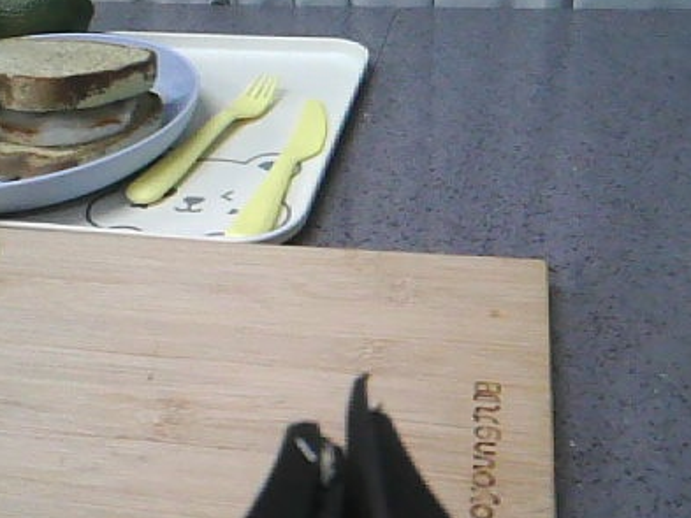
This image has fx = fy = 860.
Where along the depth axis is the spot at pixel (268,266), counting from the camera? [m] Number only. 0.406
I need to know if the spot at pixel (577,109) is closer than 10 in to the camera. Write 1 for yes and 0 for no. 0
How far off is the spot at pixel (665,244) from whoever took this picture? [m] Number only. 0.434
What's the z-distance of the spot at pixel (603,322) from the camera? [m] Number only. 0.389
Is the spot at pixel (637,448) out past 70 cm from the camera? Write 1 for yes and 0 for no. 0
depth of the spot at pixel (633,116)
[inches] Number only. 21.5
